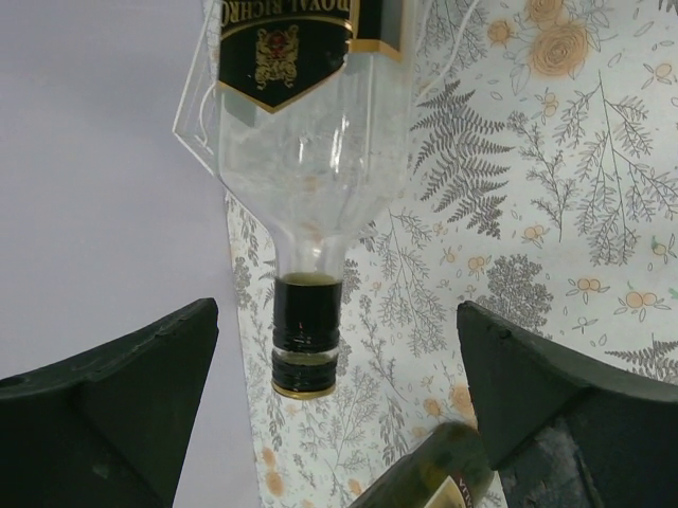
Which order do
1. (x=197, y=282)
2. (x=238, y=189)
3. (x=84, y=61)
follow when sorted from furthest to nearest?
1. (x=197, y=282)
2. (x=84, y=61)
3. (x=238, y=189)

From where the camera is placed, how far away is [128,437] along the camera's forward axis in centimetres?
8.8

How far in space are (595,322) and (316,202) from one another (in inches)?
12.04

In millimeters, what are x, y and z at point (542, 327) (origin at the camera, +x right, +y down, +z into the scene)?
(182, 63, 369)

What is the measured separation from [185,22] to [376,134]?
0.601 meters

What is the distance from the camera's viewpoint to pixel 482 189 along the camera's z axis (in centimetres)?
39.1

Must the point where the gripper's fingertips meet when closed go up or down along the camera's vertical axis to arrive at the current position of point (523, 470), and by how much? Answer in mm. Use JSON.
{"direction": "down", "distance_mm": 31}

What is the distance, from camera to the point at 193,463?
1.859 ft

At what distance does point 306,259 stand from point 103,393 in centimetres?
9.2

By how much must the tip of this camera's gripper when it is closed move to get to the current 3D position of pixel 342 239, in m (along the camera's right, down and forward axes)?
(0.003, -0.026, 0.012)

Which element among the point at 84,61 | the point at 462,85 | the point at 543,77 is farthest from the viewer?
the point at 84,61

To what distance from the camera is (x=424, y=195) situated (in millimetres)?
428

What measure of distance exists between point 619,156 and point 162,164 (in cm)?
52.2

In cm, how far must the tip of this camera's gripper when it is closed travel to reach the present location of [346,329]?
36.6

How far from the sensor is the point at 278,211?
0.496 ft

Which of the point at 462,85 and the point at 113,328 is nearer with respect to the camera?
the point at 462,85

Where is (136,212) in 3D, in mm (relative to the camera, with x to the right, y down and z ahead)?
(-262, -59, 527)

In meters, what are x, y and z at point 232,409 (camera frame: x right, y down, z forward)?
(-0.163, 0.229, 0.622)

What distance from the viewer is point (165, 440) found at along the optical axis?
107mm

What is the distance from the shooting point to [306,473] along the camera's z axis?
22.77 inches

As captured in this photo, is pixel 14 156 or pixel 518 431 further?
pixel 14 156

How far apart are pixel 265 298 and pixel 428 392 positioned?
10.54 inches

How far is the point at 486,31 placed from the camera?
0.374 metres

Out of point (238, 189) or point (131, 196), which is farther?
point (131, 196)

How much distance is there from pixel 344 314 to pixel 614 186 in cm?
30.8

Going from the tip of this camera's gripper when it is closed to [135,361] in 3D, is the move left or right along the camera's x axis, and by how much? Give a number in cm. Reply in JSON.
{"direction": "left", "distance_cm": 4.3}

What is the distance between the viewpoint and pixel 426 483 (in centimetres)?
33.0
